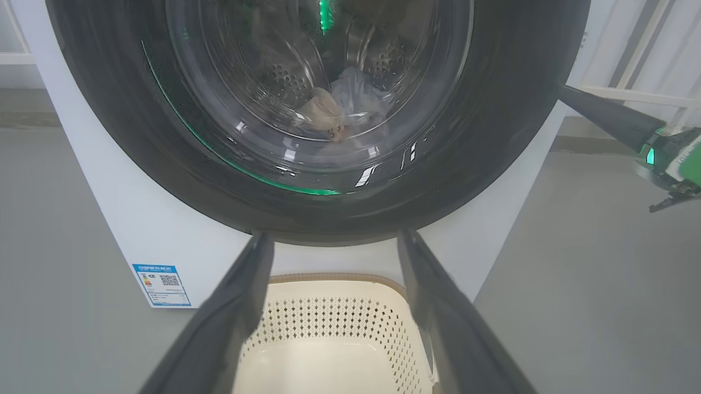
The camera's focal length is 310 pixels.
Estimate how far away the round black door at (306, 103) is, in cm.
29.8
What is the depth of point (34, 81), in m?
1.046
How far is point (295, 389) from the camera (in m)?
0.446
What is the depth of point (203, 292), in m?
0.493
